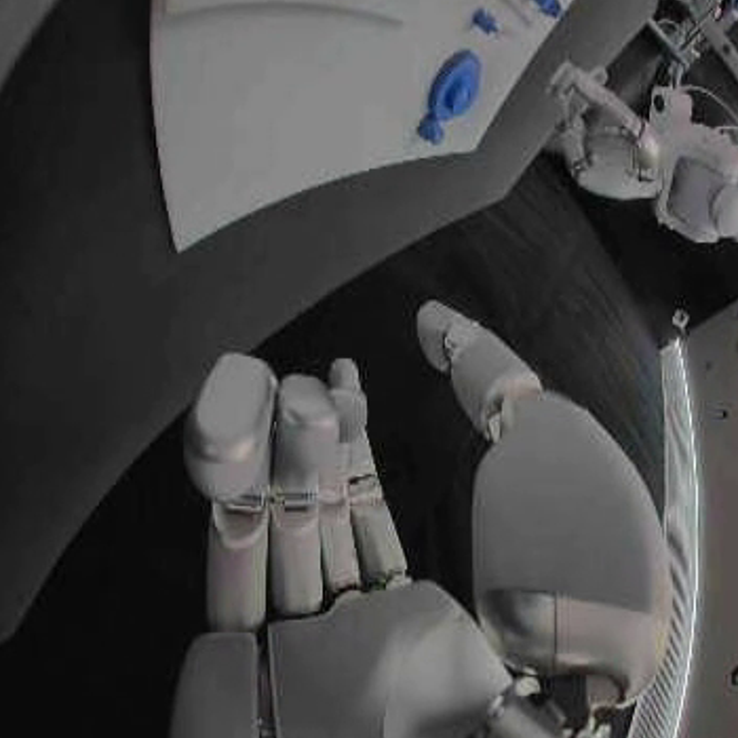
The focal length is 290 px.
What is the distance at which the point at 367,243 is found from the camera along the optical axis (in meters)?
0.388

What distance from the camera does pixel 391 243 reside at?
0.444 m

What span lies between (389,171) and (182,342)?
25.6cm

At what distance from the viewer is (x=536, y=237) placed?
1.583 meters

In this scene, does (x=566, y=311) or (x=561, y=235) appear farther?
(x=561, y=235)

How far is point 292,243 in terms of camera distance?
0.896 feet

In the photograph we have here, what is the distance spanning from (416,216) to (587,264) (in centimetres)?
202.3

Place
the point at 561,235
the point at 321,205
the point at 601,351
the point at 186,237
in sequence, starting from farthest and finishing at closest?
the point at 561,235
the point at 601,351
the point at 321,205
the point at 186,237

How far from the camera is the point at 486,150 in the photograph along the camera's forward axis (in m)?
0.422

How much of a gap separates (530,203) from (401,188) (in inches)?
76.58

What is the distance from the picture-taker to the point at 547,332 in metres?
1.254

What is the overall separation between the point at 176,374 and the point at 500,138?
1.819 ft

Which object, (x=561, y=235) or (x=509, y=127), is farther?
(x=561, y=235)

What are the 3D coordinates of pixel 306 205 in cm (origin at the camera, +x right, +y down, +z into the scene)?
(-6.0, -12.2, 25.1)

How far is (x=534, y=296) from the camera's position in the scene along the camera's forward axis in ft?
4.403

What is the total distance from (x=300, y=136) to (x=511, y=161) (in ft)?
1.924

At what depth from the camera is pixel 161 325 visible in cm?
20.1

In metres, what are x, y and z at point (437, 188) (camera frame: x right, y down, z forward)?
(0.102, -0.234, 0.418)

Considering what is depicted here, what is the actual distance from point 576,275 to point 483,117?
179.5 centimetres

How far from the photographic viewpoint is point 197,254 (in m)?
0.191

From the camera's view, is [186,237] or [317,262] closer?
[186,237]

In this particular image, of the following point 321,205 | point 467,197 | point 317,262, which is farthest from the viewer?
point 467,197

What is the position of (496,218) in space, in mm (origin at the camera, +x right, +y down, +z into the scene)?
(735, -751, 1524)
